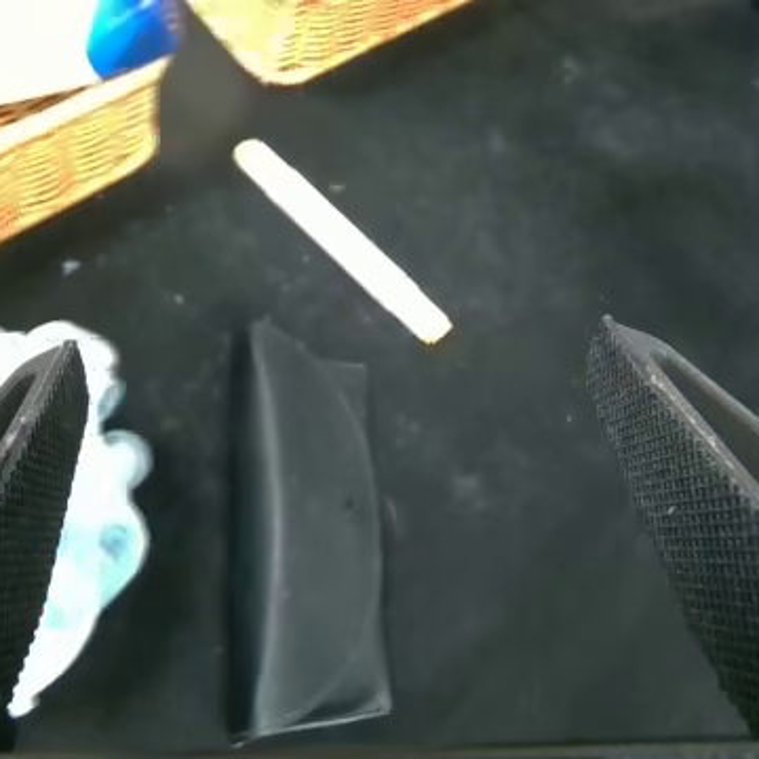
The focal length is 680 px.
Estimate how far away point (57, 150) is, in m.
0.314
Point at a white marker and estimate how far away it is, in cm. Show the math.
Pixel: (287, 188)
Endpoints: (241, 145), (443, 336)
Size in the image = √((443 - 241)² + (336 - 145)²) = 278 px
Actual size ≈ 15.7 cm
Depth = focal length × actual size / size in the image = 680 × 15.7 / 278 = 38.4 cm
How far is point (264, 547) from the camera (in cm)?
27.3
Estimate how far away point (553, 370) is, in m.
0.382
